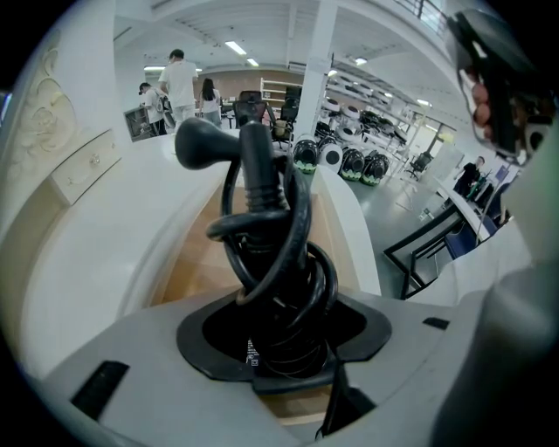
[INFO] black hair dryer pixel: column 261, row 218
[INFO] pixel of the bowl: Not visible.
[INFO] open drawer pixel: column 197, row 263
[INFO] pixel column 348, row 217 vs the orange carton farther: Not in frame.
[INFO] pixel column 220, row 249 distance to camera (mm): 225
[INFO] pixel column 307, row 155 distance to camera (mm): 1521
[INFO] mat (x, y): Not visible.
